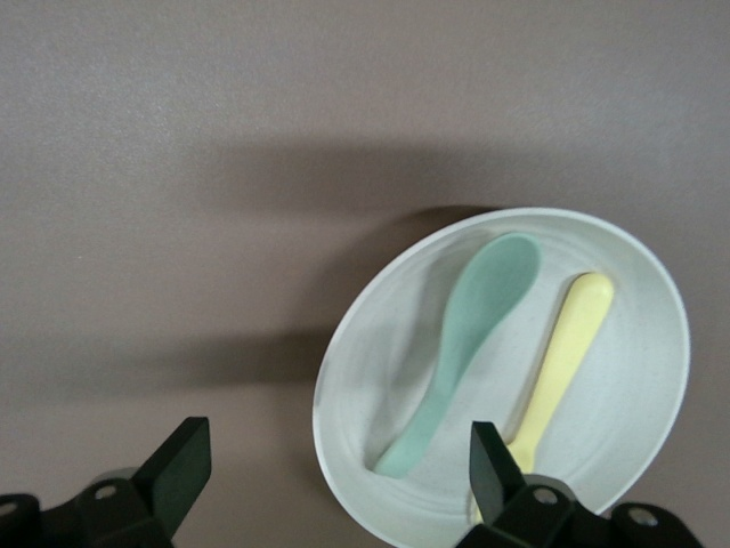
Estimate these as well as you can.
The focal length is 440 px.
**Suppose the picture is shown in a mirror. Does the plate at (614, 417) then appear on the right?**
no

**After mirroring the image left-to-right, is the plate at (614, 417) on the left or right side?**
left

